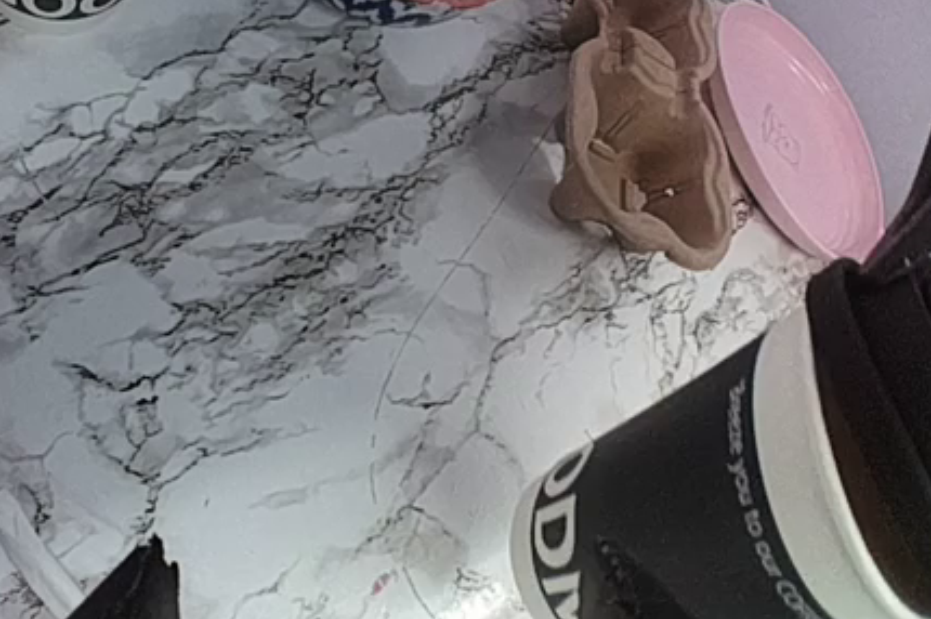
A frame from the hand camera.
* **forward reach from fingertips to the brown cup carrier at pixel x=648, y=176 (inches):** 10.5
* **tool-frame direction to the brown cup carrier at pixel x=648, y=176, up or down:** down
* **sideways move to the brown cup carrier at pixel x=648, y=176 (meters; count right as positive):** 0.139
